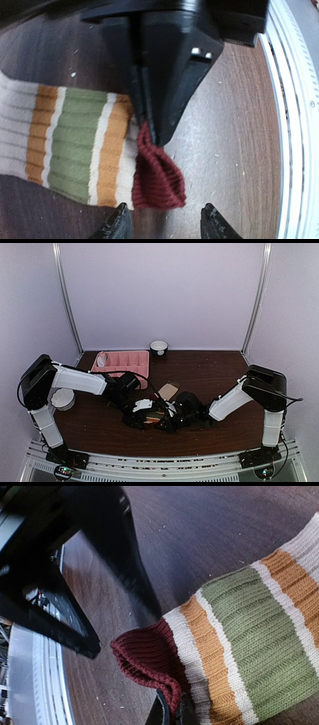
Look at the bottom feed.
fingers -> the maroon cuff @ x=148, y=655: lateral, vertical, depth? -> 13 millimeters left; 21 millimeters up; 14 millimeters forward
